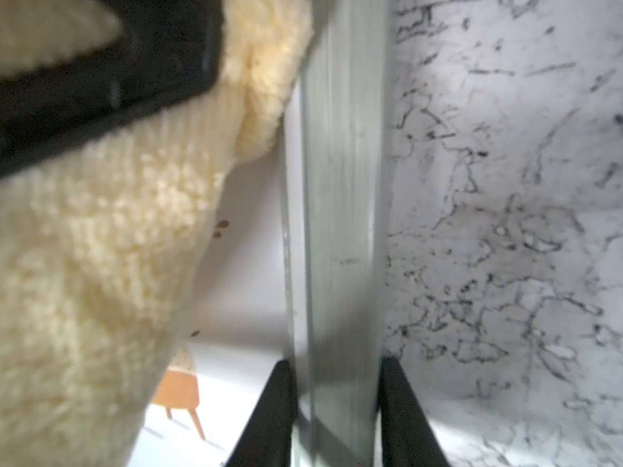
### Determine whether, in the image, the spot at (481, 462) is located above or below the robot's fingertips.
below

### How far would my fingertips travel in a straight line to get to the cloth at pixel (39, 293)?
around 7.6cm

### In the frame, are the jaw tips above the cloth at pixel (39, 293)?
no

